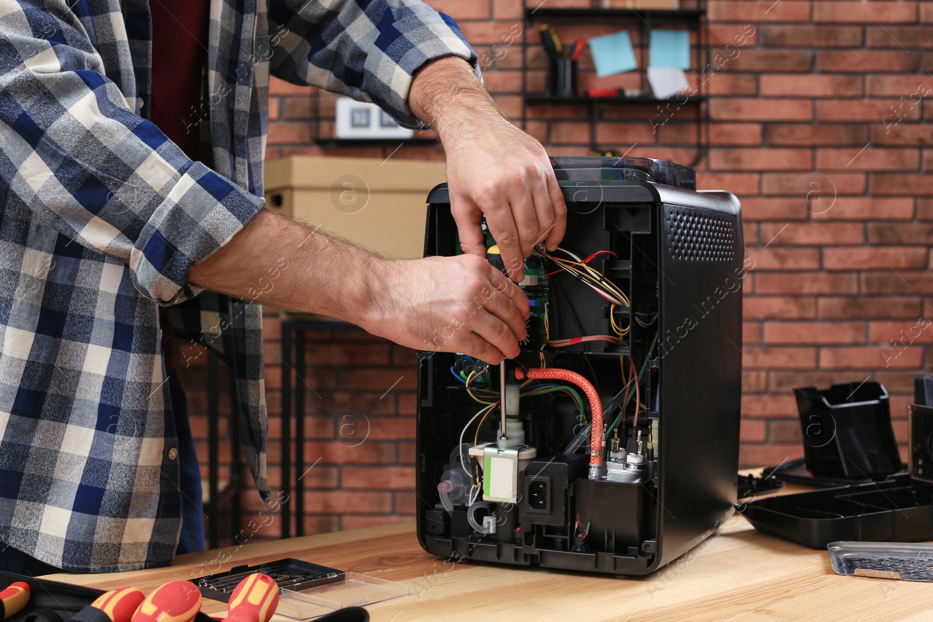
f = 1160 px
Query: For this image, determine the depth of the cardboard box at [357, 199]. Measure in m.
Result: 1.9 m
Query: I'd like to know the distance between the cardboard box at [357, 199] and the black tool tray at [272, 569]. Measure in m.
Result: 1.1 m
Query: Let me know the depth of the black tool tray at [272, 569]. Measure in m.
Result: 0.9 m
